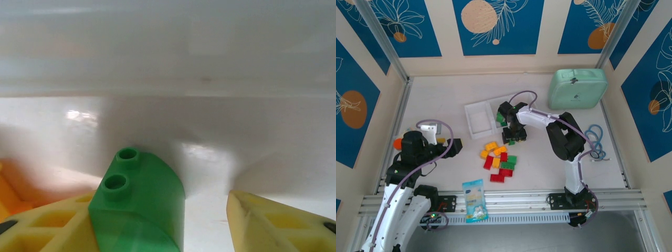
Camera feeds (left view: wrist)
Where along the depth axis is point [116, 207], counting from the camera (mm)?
Approx. 66 millimetres.
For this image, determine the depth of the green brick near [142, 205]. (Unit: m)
Approx. 0.068 metres.
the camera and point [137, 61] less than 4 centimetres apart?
No.
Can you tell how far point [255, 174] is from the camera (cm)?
Approx. 9.1 centimetres.
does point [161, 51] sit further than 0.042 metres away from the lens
Yes.
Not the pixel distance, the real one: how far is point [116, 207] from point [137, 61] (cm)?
Approx. 4.9 centimetres.
